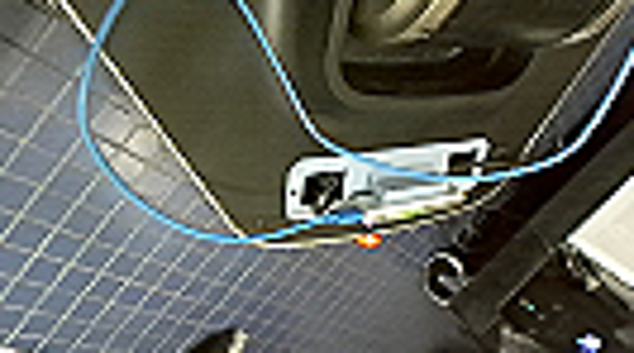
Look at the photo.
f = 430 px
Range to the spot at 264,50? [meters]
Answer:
It's 0.31 m away.
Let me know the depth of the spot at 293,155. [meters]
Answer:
About 0.36 m from the camera.
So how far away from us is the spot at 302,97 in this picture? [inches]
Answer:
Approximately 13 in.
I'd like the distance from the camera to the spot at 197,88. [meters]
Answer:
The depth is 0.30 m.
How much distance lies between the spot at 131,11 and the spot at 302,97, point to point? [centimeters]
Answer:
About 13 cm.
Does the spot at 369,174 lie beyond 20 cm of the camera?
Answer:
yep
